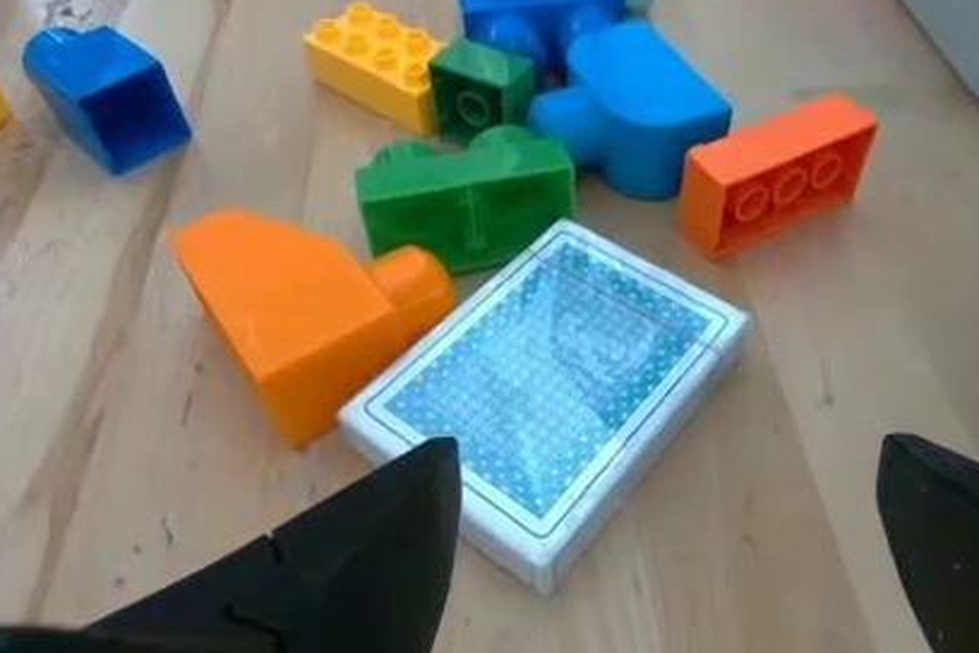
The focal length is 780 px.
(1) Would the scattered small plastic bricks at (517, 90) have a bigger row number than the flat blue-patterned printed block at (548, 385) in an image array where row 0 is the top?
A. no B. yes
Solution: A
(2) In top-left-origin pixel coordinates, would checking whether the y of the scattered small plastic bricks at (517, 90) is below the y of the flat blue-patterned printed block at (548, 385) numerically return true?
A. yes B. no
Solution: A
